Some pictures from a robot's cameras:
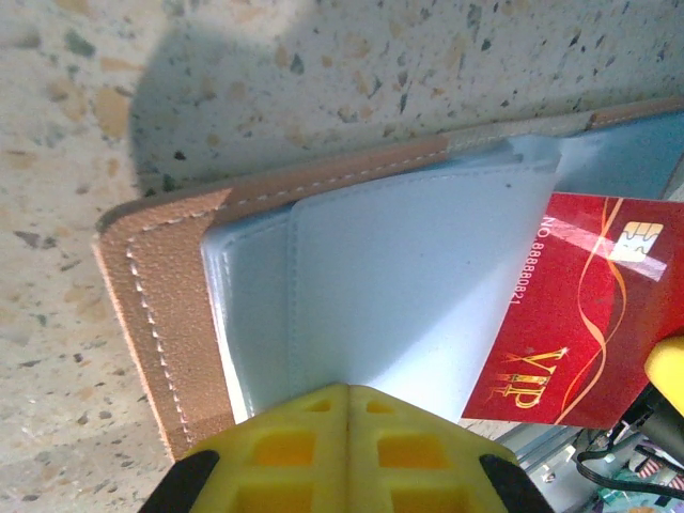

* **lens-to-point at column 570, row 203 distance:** 0.093m
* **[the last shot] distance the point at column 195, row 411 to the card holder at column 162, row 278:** 0.030m
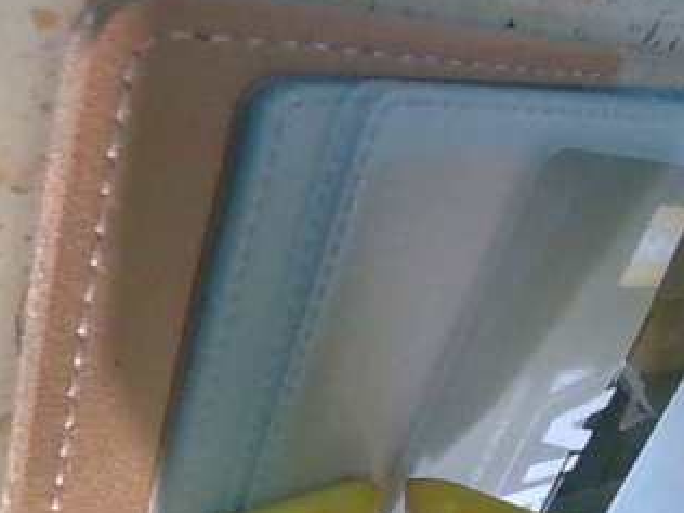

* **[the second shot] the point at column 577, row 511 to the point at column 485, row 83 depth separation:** 0.054m
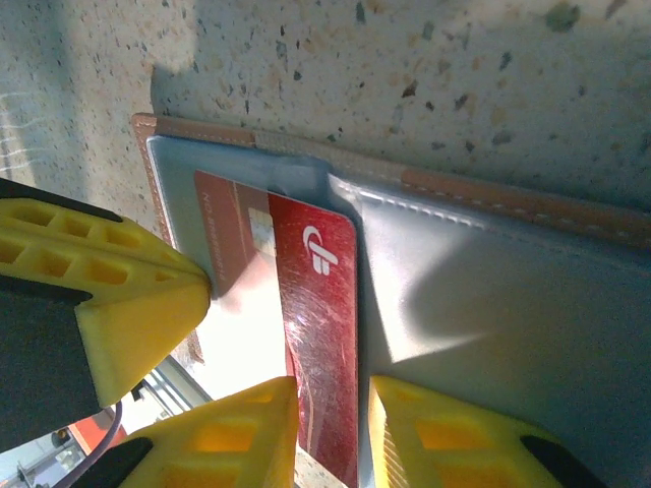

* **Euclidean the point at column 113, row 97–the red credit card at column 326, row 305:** 0.115m
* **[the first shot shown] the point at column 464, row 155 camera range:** 0.078m
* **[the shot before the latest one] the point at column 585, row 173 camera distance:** 0.085m
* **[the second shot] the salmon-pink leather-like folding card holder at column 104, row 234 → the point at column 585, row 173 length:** 0.049m
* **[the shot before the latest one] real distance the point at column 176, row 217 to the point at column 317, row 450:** 0.032m
